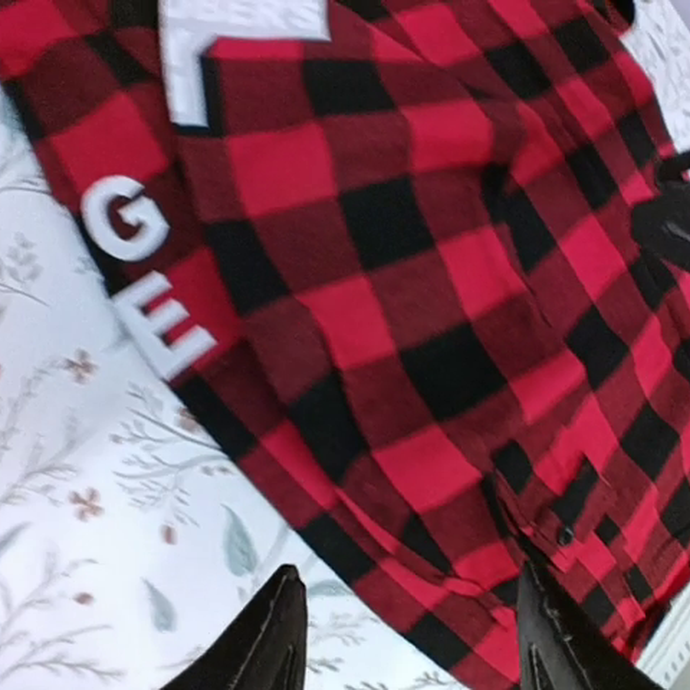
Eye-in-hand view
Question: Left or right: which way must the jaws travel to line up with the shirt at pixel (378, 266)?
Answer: left

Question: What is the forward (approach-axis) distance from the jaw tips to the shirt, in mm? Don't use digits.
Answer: one hundred thirty-nine millimetres

